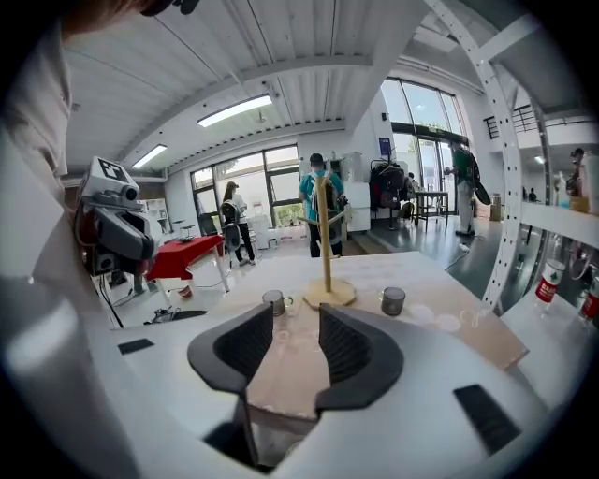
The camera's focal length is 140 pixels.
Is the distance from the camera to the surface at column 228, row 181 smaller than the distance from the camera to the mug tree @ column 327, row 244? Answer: No
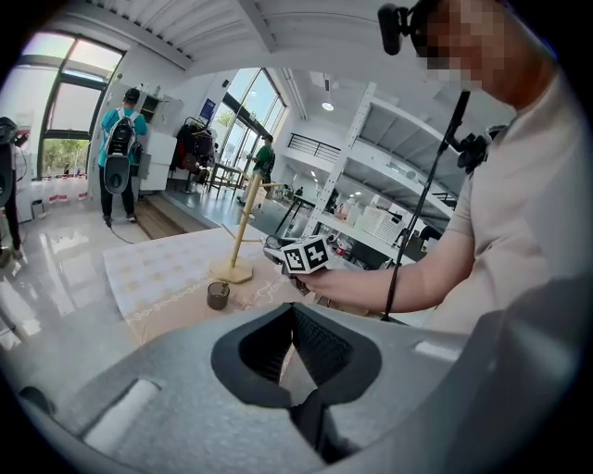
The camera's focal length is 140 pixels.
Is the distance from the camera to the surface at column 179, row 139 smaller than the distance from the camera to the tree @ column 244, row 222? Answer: No
